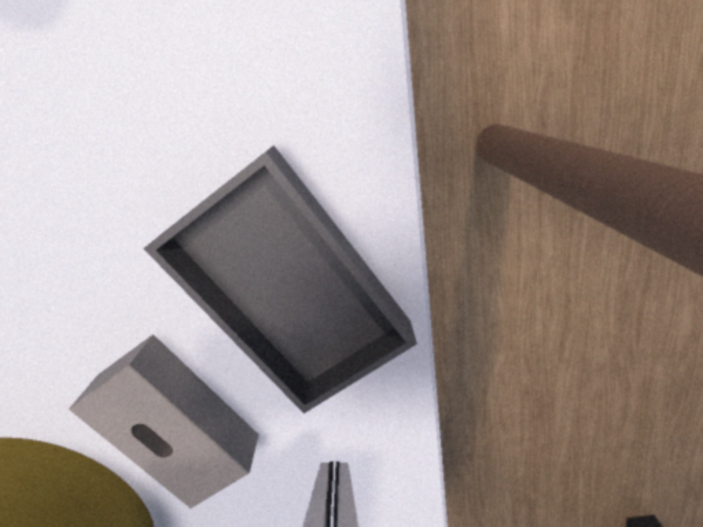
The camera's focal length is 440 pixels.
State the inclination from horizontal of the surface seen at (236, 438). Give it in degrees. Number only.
90
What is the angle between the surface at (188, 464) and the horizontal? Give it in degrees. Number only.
0
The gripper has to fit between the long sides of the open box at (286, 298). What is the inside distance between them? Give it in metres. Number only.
0.050
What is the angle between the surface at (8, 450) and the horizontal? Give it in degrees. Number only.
85
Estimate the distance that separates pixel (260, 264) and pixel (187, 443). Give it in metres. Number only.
0.081
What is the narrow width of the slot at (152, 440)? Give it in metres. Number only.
0.008
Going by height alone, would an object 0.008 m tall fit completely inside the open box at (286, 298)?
yes
